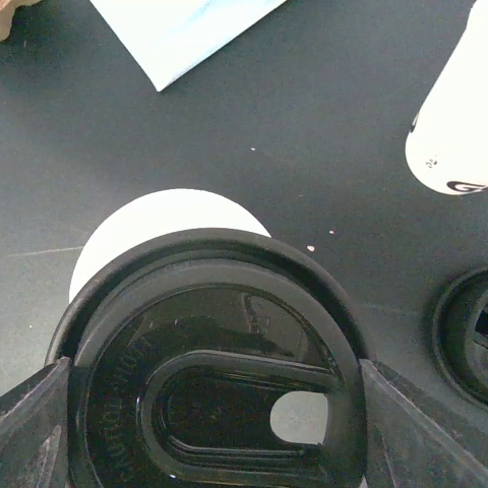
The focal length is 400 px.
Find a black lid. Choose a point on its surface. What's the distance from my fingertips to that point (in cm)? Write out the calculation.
Where the fingertips would meet: at (214, 383), depth ≈ 9.6 cm
Black lid: at (188, 338), depth ≈ 9.6 cm
Ahead = object depth − fingertip depth = 9.6 − 9.6 = 0.0 cm
Right of the fingertips ≈ -0.6 cm
Down from the fingertips ≈ -1.1 cm
Total distance = √(ahead² + right² + down²) = √(0.0² + (-0.6)² + (-1.1)²) = 1.3 cm
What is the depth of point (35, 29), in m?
0.32
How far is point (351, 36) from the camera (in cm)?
28.6
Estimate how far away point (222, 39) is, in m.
0.29
